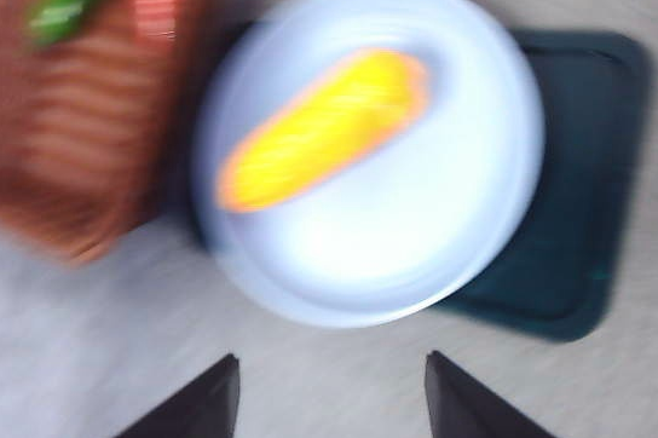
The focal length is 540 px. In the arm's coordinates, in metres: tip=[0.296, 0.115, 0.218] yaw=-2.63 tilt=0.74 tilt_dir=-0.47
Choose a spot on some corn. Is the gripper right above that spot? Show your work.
Corn: pixel (322, 130)
Spot straight below the gripper: (494, 368)
Offset right in the picture ≈ -0.075 m
Offset up in the picture ≈ 0.128 m
Picture right, in the arm's axes = (cos(yaw), sin(yaw)) = (cos(-2.63), sin(-2.63)) = (-0.872, -0.490)
Picture up, in the arm's axes = (-sin(yaw), cos(yaw)) = (0.490, -0.872)
Move = offset right × picture right + offset up × picture up = -0.075 × (-0.872, -0.490) + 0.128 × (0.490, -0.872) = (0.128, -0.075) m
Goal = tip + move = (0.296, 0.115) + (0.128, -0.075) = (0.424, 0.040) m
Length of the move = √(0.128² + (-0.075)²) = 0.148 m
Lined up (within 0.02 m)? 0.148 ≥ 0.02, so no
